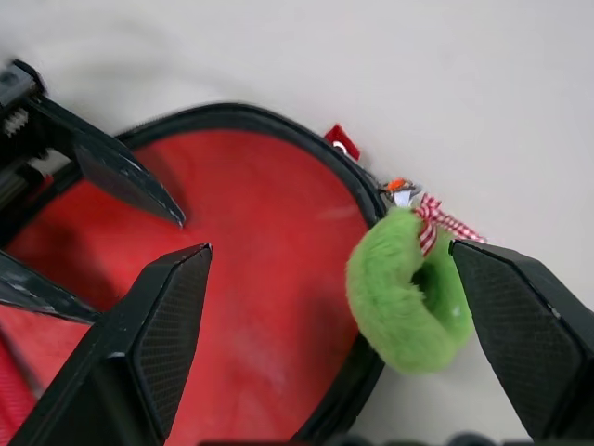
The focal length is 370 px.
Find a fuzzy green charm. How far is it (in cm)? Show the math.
Pixel: (406, 299)
Edges: (386, 216), (426, 372)
Apparent span = sqrt((426 - 386)**2 + (372 - 216)**2) = 161 px
Actual span ~ 5.1 cm
Depth = focal length * actual span / apparent span = 370 * 5.1 / 161 = 11.7 cm
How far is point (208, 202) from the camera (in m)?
0.17
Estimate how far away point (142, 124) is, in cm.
19.1
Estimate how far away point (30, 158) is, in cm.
16.9
